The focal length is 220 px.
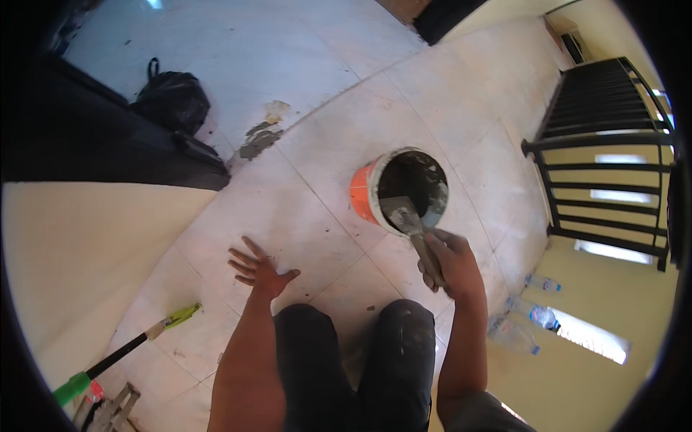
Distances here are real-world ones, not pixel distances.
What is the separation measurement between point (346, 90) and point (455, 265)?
0.518 meters

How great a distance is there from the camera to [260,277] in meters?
0.499

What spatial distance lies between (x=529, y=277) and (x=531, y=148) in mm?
652

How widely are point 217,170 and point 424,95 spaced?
637mm

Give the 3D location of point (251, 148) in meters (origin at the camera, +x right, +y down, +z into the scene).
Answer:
(-0.233, -0.163, 0.506)

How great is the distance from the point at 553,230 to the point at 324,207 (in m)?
1.234

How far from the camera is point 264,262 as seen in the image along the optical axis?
1.720 ft

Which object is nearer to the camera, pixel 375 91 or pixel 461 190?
pixel 375 91

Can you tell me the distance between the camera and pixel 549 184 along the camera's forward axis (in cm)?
72.8

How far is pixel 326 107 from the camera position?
55.1 cm

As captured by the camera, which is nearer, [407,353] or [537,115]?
[407,353]

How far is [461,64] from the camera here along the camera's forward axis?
0.645 metres

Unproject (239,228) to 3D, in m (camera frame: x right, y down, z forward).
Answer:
(-0.269, 0.038, 0.524)

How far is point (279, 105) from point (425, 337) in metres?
0.708

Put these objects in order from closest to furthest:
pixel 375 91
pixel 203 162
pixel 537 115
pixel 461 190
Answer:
pixel 203 162, pixel 375 91, pixel 461 190, pixel 537 115

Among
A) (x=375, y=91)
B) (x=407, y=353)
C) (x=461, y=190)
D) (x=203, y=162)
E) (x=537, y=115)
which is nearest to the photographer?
(x=203, y=162)

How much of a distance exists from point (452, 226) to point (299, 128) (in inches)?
21.55

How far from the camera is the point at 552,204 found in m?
0.761

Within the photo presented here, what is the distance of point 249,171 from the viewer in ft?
1.699

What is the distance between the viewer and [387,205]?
0.412m

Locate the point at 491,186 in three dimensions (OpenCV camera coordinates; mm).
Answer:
(562, -106, 715)

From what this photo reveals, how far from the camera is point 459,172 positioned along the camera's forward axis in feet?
2.205
